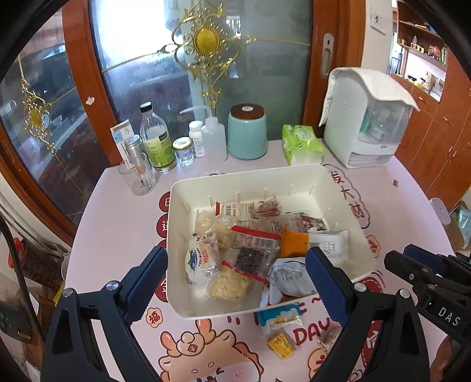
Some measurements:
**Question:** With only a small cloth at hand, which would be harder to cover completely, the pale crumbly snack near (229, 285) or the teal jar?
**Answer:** the teal jar

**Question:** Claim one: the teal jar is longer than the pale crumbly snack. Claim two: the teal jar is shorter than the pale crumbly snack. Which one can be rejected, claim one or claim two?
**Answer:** claim two

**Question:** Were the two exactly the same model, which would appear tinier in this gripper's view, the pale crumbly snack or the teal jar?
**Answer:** the teal jar

